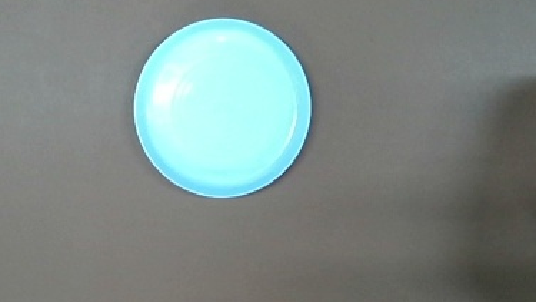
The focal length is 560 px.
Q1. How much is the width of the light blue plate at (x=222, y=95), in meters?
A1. 0.185

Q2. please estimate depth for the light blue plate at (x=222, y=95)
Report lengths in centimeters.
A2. 58.9

